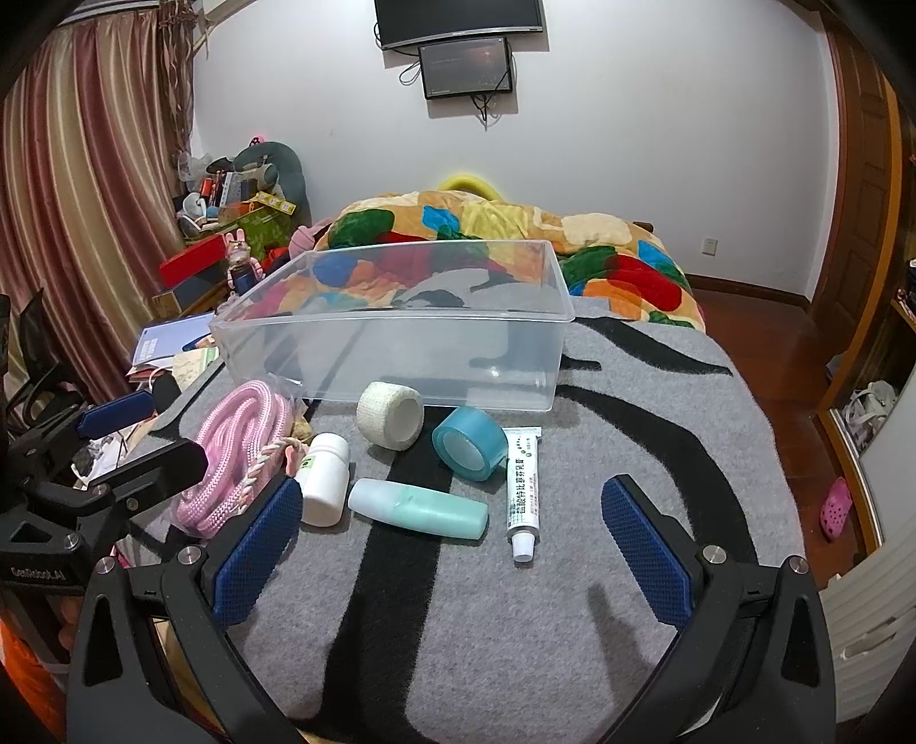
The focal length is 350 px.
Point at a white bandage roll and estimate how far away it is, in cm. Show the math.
Position in the image: (391, 414)
Endpoints: (356, 408), (422, 423)
Span in the image = sqrt((422 - 356)^2 + (423 - 408)^2) = 68 px
True span: about 4.1 cm
Distance = focal length * true span / span in the image = 350 * 4.1 / 68 = 21.1 cm
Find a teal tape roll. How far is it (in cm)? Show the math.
Position in the image: (467, 440)
Endpoints: (445, 417), (496, 468)
Span in the image = sqrt((496 - 445)^2 + (468 - 417)^2) = 72 px
True span: about 3.7 cm
Distance = focal length * true span / span in the image = 350 * 3.7 / 72 = 18.0 cm
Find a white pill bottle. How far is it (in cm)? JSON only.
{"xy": [323, 478], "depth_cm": 16.6}
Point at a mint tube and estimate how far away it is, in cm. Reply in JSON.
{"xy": [417, 509], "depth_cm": 16.4}
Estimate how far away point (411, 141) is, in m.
1.414
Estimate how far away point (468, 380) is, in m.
0.222
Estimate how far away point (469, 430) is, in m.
0.176
